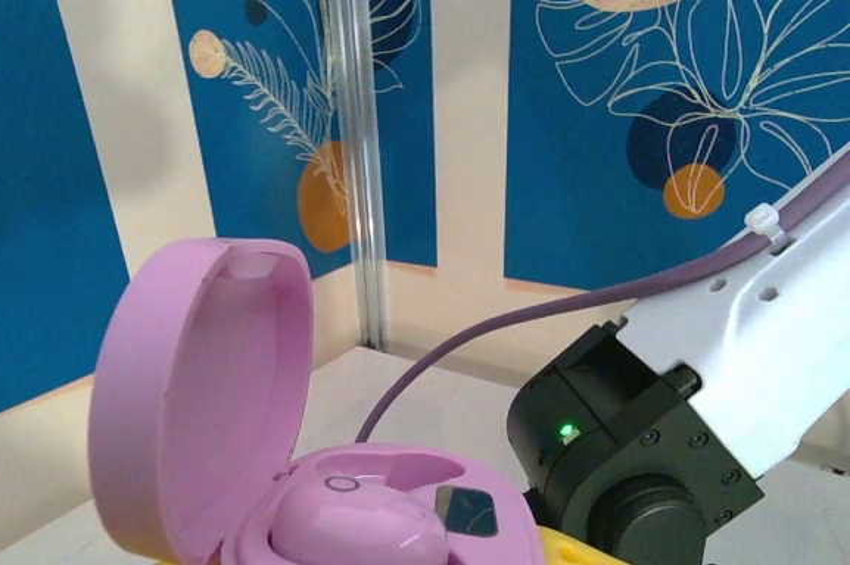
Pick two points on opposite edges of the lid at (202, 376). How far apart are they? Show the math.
True size ≈ 4.0 cm
Opposite edges: (166, 559), (230, 240)
Size in pixels = sqrt((230 - 166)^2 + (559 - 240)^2) = 325 px
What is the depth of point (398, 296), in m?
0.959
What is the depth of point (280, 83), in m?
0.753
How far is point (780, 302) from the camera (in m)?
0.185
